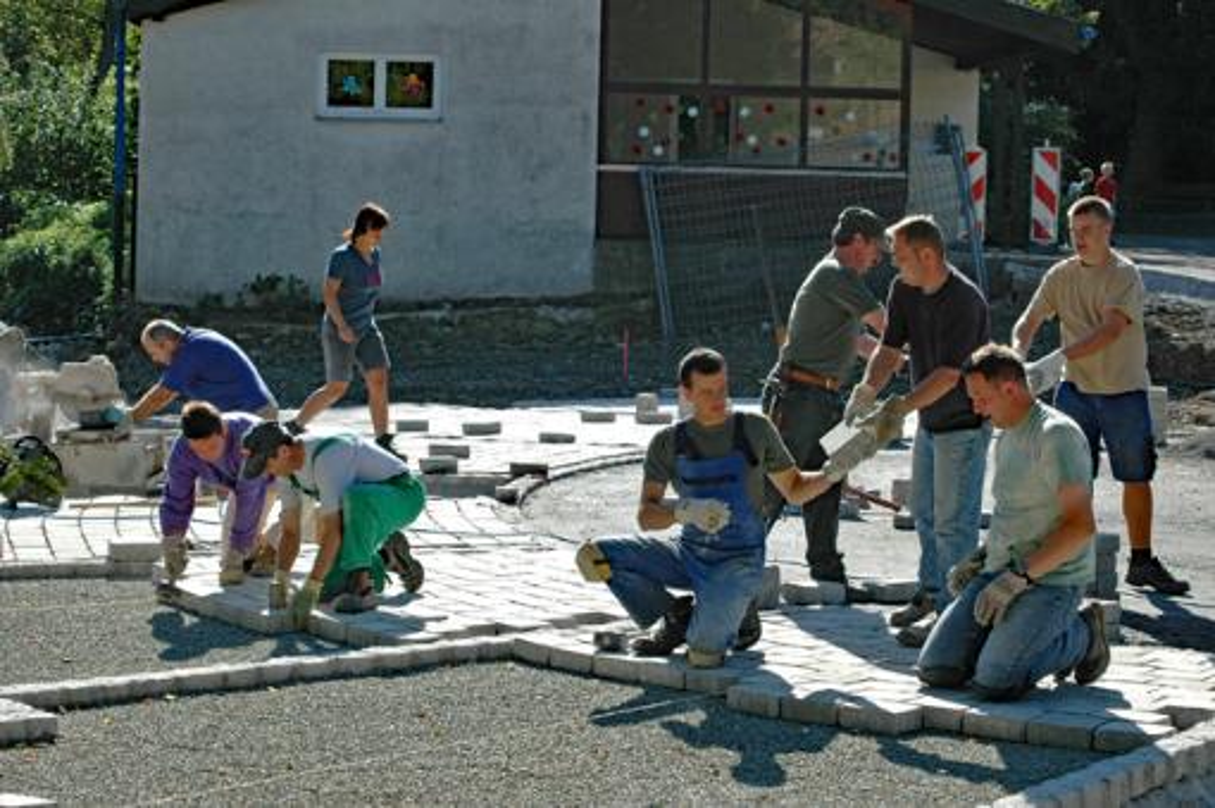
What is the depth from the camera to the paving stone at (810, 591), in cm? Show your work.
Edges: (781, 593), (846, 592)
True size parallel to the image plane ≈ 28.9 cm
Apparent size = √((846 - 781)² + (593 - 592)²) = 65 px
Focal length ≈ 2640 px
Distance from the camera = focal length · true size / apparent size = 2640 · 28.9 / 65 = 1173.8 cm
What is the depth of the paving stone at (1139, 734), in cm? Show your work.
Edges: (1094, 731), (1174, 731)
True size parallel to the image plane ≈ 26.4 cm
Apparent size = 1174 - 1094 = 80 px
Distance from the camera = focal length · true size / apparent size = 2640 · 26.4 / 80 = 871.2 cm
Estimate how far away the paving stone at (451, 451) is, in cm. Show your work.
Edges: (428, 449), (470, 451)
True size parallel to the image plane ≈ 28.3 cm
Apparent size = √((470 - 428)² + (451 - 449)²) = 42 px
Distance from the camera = focal length · true size / apparent size = 2640 · 28.3 / 42 = 1778.9 cm
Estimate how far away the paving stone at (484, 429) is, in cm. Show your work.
Edges: (461, 429), (501, 428)
True size parallel to the image plane ≈ 29.7 cm
Apparent size = √((501 - 461)² + (429 - 428)²) = 40 px
Distance from the camera = focal length · true size / apparent size = 2640 · 29.7 / 40 = 1960.2 cm
